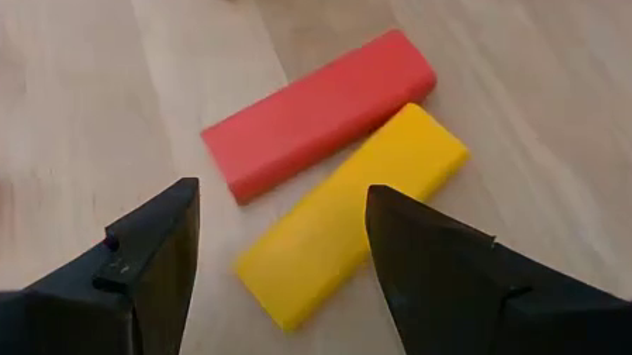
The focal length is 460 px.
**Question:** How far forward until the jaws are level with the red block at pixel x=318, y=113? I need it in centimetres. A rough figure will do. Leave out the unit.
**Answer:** 4

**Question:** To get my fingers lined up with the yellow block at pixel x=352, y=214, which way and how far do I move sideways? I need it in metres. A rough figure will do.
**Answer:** 0.02 to the right

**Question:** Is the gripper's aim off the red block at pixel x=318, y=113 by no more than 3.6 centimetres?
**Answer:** Yes.

